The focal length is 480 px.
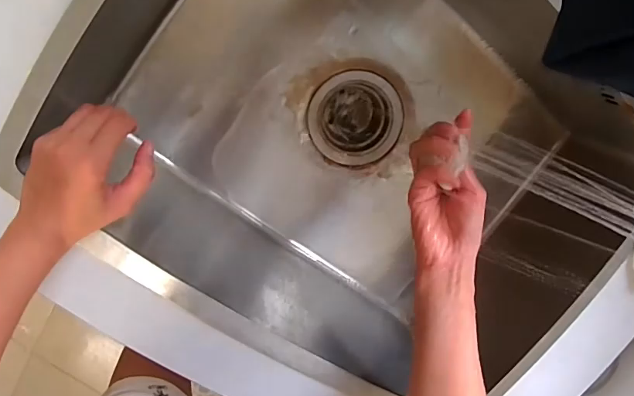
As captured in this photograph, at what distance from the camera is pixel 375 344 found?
20.45 inches

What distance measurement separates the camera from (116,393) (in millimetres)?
556

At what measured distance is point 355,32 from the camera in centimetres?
48.7

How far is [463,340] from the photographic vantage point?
14.63 inches

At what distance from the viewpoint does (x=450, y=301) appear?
380 millimetres

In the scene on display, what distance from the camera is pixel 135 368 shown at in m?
0.624

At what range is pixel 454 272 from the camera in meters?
0.384

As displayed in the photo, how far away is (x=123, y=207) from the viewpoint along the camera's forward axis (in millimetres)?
327

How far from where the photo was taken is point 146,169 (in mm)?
335
